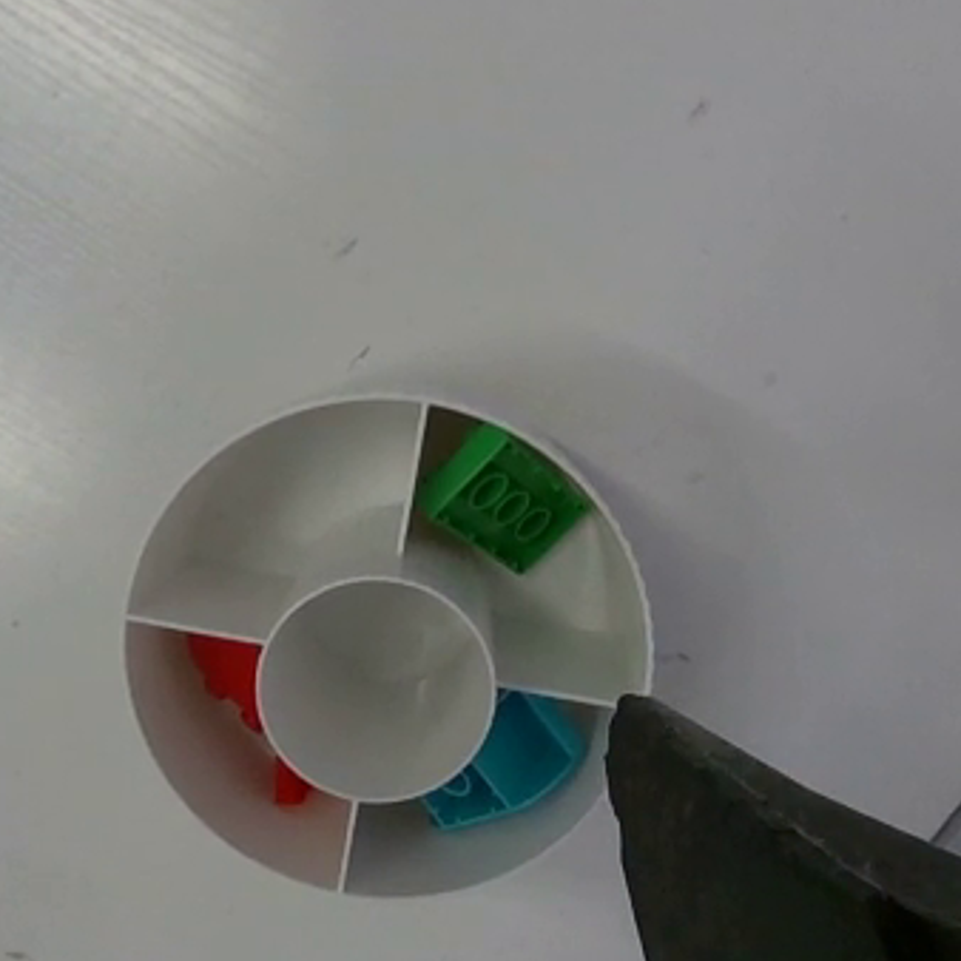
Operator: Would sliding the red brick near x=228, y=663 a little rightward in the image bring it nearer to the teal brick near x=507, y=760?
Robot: yes
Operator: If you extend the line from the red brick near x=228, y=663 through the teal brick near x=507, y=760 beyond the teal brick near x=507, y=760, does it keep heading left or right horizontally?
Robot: right
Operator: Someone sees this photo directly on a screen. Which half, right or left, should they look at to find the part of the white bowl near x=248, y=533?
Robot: left
